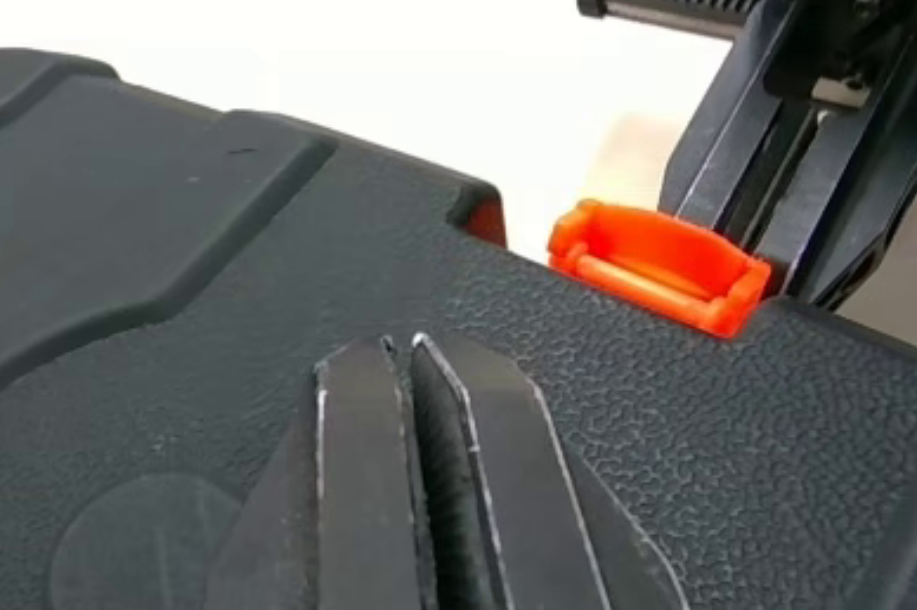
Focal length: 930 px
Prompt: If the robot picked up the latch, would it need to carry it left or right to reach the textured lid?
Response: Left.

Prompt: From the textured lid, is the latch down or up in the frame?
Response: Up.

